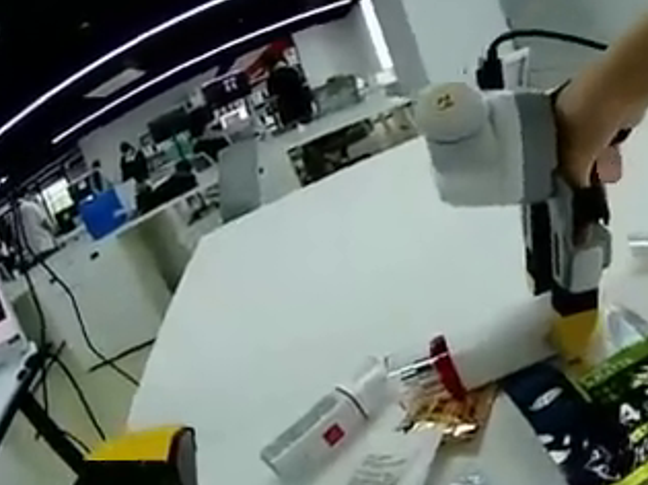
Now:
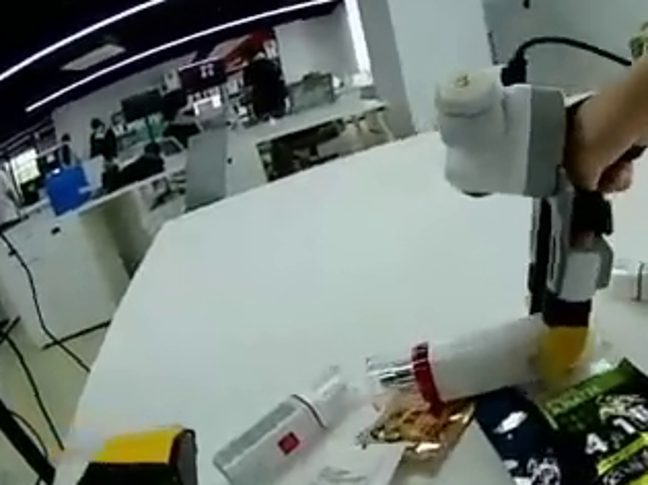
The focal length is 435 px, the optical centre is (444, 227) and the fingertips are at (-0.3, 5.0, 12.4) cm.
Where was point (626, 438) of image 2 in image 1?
out of view
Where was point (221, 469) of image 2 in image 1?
[268, 463]
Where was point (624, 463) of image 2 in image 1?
out of view
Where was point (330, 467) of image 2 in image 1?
[373, 454]
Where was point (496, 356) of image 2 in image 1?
[514, 342]
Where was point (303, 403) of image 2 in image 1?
[345, 395]
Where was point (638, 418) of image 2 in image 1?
out of view
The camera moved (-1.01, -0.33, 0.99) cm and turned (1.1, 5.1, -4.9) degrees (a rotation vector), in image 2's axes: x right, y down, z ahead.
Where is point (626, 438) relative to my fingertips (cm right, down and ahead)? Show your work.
Same point in image 1: out of view, so can't triangulate
Depth ≈ 22.4 cm
Right of the camera ≈ 11.0 cm
Down from the camera ≈ 12.8 cm
From the fingertips = (right, down, depth) - fingertips = (11.0, 12.8, 22.4) - (-0.3, 5.0, 12.4) = (11.3, 7.8, 10.0) cm
Between the fingers? no
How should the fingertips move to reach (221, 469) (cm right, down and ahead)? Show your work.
Same point in image 1: (268, 463)
Lens distortion: too large to triangulate
Depth ≈ 22.8 cm
Right of the camera ≈ -14.8 cm
Down from the camera ≈ 16.1 cm
From the fingertips = (right, down, depth) - fingertips = (-14.8, 16.1, 22.8) - (-0.3, 5.0, 12.4) = (-14.5, 11.1, 10.4) cm
Between the fingers? no
